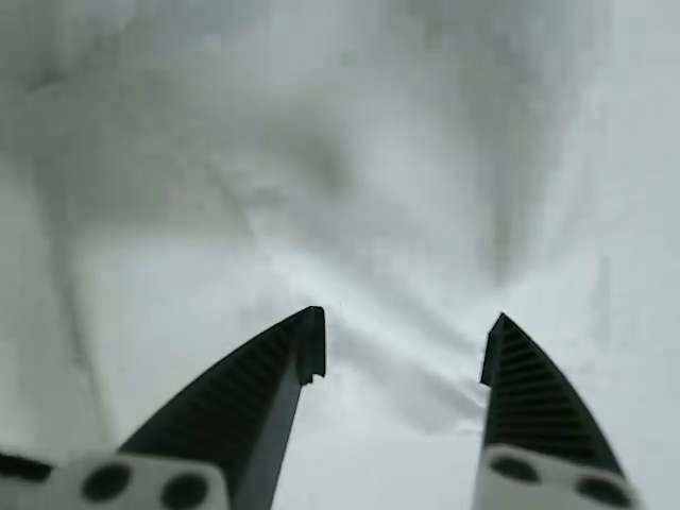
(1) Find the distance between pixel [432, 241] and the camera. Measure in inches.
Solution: 6.2
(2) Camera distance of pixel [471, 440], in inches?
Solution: 7.8
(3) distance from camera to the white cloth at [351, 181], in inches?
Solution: 5.9
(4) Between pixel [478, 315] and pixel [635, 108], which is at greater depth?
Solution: pixel [478, 315]
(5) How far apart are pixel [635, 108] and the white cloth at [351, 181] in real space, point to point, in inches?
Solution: 3.3
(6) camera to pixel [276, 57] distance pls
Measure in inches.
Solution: 5.3
